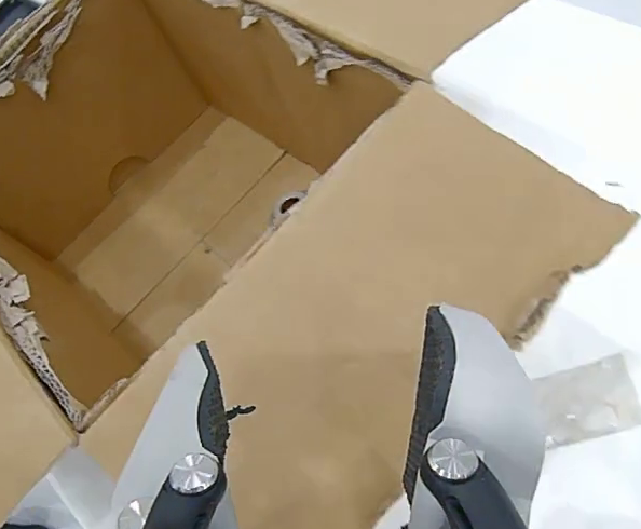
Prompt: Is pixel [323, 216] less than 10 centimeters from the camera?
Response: no

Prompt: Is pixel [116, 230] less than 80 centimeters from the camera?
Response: yes

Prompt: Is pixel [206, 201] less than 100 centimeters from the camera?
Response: yes

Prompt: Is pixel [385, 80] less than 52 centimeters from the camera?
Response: yes

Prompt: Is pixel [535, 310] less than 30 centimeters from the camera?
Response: yes

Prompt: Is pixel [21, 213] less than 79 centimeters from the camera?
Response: yes

